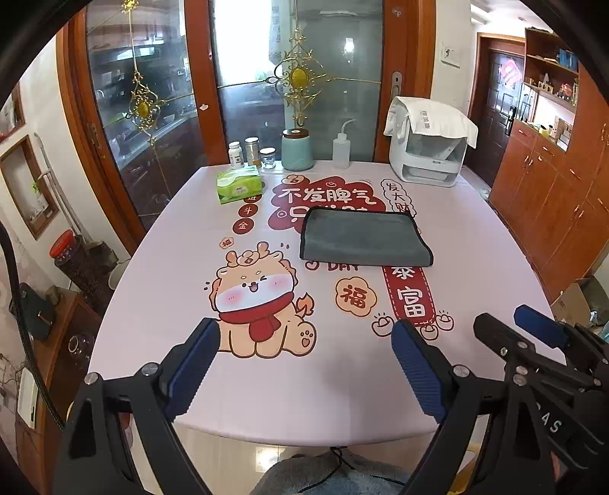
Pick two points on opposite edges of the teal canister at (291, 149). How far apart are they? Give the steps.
True span ~ 10.0 cm
Edge pixels: (281, 149), (311, 149)
Apparent span = 311 - 281 = 30 px
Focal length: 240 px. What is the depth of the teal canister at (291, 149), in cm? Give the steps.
Depth = focal length * true span / apparent span = 240 * 10.0 / 30 = 80.0 cm
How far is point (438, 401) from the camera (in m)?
0.062
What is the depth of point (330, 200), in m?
0.661
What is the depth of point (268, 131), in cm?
80.9
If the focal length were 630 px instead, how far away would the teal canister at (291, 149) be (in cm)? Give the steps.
Depth = focal length * true span / apparent span = 630 * 10.0 / 30 = 210.0 cm
